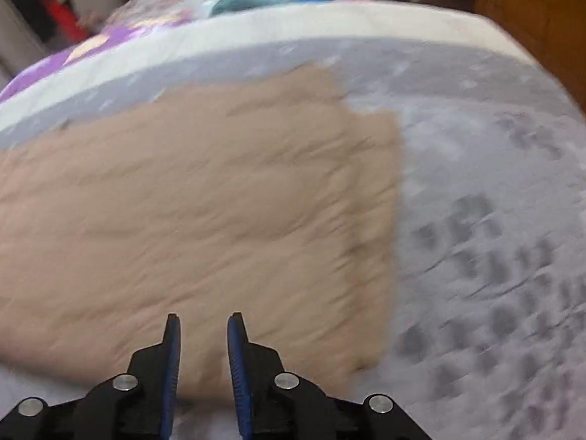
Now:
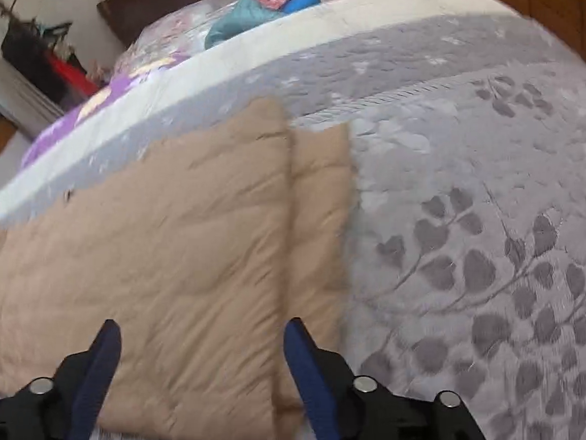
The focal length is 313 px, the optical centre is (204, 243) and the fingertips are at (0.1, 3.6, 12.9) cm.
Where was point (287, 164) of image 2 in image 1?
[349, 131]
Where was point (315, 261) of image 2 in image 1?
[373, 230]
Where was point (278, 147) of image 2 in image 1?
[338, 114]
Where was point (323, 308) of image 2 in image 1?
[380, 275]
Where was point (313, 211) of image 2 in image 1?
[370, 183]
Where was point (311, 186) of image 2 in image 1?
[367, 160]
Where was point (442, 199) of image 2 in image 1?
[469, 202]
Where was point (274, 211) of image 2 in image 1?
[345, 170]
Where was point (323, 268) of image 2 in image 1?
[381, 238]
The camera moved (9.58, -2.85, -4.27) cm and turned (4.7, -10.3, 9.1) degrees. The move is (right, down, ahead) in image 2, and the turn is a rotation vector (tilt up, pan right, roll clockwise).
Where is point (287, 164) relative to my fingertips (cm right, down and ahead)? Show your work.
Match in image 1: (349, 131)
Lens distortion: too large to triangulate
Depth by eye ≈ 24.0 cm
Right of the camera ≈ 6.6 cm
Down from the camera ≈ -6.3 cm
Offset = (right, down, depth) − fingertips = (6.6, -6.3, 24.0) − (0.1, 3.6, 12.9) = (6.5, -9.9, 11.1) cm
Between the fingers? no
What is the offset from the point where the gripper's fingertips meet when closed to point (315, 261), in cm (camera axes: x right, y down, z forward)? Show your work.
Match in image 1: (373, 230)
Lens distortion: too large to triangulate
Depth by eye ≈ 19.5 cm
Right of the camera ≈ 7.2 cm
Down from the camera ≈ 1.2 cm
Offset = (right, down, depth) − fingertips = (7.2, 1.2, 19.5) − (0.1, 3.6, 12.9) = (7.1, -2.4, 6.6) cm
Between the fingers? no
